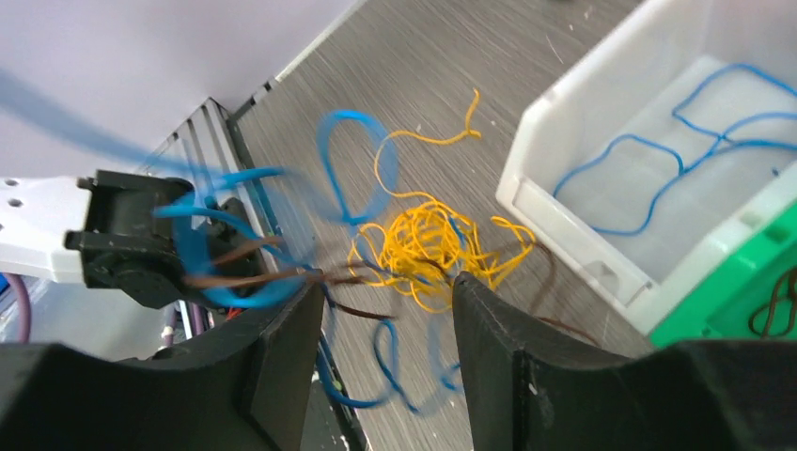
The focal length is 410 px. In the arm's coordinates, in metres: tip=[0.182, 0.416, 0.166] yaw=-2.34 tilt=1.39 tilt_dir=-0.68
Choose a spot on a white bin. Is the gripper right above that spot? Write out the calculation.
White bin: pixel (679, 38)
Going straight down, the gripper lands at: (492, 353)
Error right in the image ≈ 0.149 m
Error up in the image ≈ 0.162 m
Image right, in the arm's axes = (cos(yaw), sin(yaw)) = (cos(-2.34), sin(-2.34)) = (-0.696, -0.718)
Image up, in the arm's axes = (-sin(yaw), cos(yaw)) = (0.718, -0.696)
Move = error right × image right + error up × image up = 0.149 × (-0.696, -0.718) + 0.162 × (0.718, -0.696) = (0.013, -0.220) m
Target = tip + move = (0.182, 0.416) + (0.013, -0.220) = (0.195, 0.196) m
Distance to move = √(0.013² + (-0.220)²) = 0.220 m
Lined up (within 0.02 m)? 0.220 ≥ 0.02, so no
